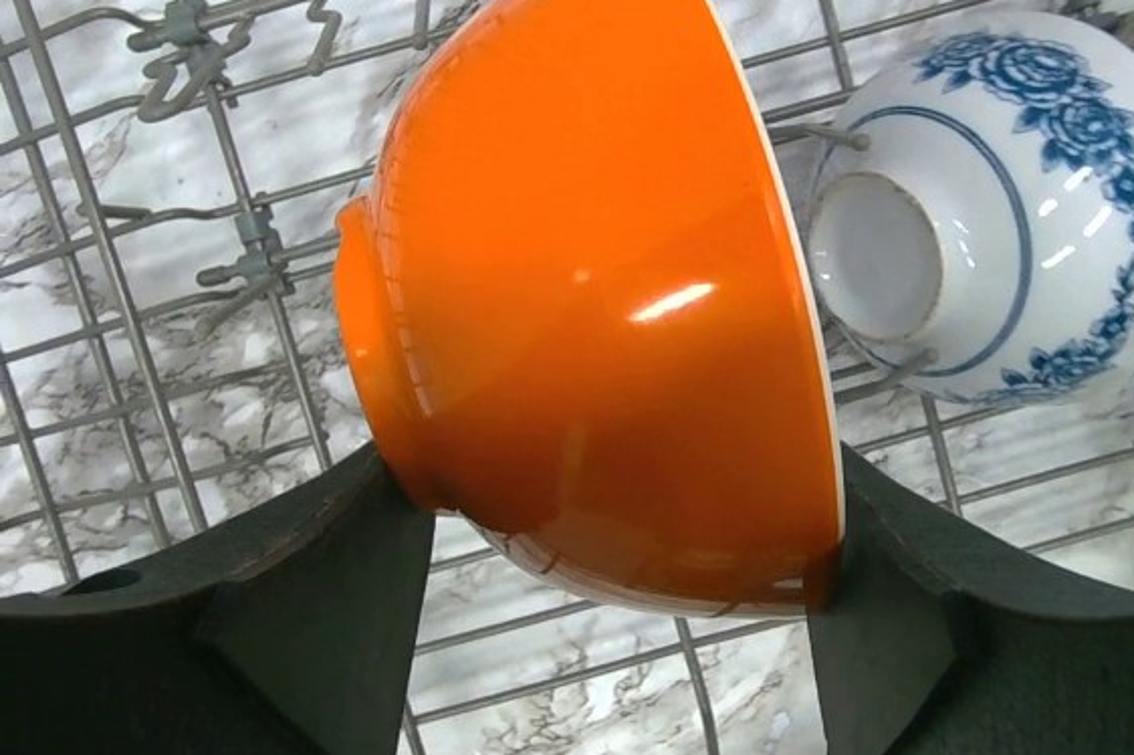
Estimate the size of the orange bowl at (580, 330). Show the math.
True size ≈ 8.5 cm
Edge pixels: (489, 5), (662, 611)
Size in pixels = sqrt((662 - 489)^2 + (611 - 5)^2) = 630 px
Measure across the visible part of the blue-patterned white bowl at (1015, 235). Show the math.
True size ≈ 10.6 cm
Edge pixels: (1009, 13), (1009, 402)
Size in pixels = 402 - 13 = 389 px
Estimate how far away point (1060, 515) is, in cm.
32.5
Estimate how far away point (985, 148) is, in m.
0.190
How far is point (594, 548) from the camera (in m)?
0.102
